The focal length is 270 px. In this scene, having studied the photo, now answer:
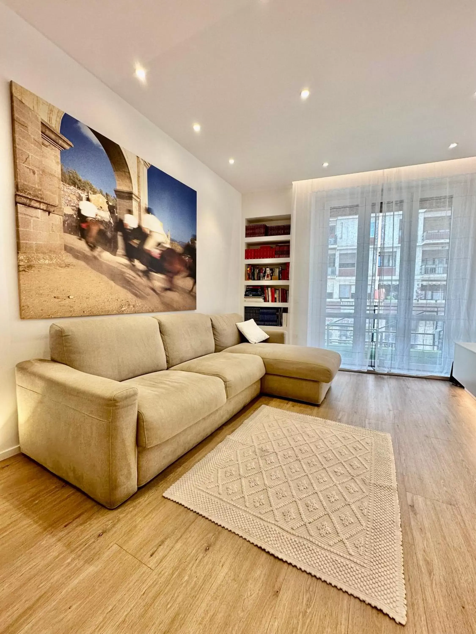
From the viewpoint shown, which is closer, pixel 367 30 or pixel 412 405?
pixel 367 30

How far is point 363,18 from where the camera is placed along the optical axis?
155 cm

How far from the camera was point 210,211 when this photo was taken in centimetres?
351

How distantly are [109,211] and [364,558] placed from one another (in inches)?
103

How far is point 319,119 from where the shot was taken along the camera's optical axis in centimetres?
244

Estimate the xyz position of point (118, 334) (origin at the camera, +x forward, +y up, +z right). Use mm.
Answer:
(1967, -131, -888)

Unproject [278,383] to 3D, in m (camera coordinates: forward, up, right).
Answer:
(2.70, -0.68, 0.41)

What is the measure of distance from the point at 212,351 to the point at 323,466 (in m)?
1.65

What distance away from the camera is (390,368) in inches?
140

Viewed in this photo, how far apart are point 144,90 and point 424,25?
6.37 ft

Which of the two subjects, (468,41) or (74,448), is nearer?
(74,448)

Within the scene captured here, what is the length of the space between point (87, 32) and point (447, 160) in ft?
12.3

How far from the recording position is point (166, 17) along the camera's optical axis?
61.3 inches

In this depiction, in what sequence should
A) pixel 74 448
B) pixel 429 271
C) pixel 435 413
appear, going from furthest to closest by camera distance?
pixel 429 271 > pixel 435 413 > pixel 74 448

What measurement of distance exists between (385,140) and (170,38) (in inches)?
88.0

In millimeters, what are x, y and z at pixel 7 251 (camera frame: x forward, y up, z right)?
(1593, 395, -1382)

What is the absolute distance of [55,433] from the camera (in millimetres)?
1425

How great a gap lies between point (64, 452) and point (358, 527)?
149 centimetres

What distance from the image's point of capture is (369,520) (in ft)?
4.02

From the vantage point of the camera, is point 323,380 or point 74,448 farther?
point 323,380

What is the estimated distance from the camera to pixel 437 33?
1.63m

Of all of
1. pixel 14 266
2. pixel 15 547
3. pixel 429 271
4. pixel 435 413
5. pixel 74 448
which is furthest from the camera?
pixel 429 271

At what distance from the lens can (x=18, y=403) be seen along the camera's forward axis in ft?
5.32
